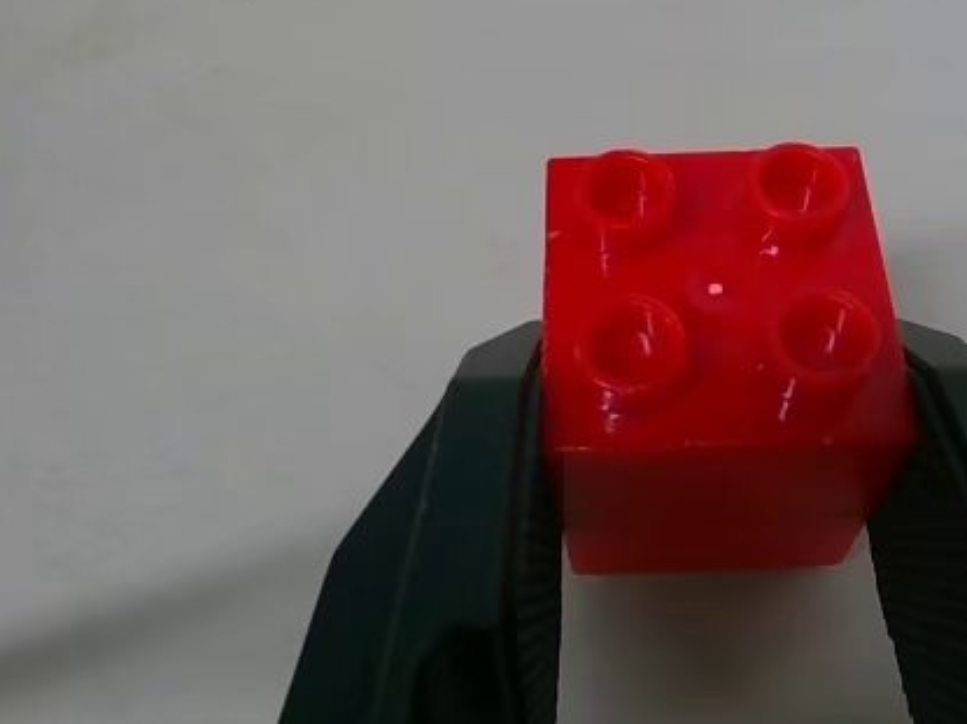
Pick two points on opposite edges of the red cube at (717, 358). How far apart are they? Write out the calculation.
Actual size ≈ 3.0 cm
Endpoints: (544, 365), (900, 351)
Apparent size = sqrt((900 - 544)^2 + (365 - 351)^2) = 356 px
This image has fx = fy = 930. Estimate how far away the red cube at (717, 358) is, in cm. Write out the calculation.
Distance from the camera = focal length * actual size / apparent size = 930 * 3.0 / 356 = 7.8 cm
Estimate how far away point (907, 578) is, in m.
0.079
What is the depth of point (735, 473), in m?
0.076
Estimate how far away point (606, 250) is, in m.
0.082
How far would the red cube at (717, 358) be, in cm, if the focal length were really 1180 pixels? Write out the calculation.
Distance from the camera = focal length * actual size / apparent size = 1180 * 3.0 / 356 = 9.9 cm
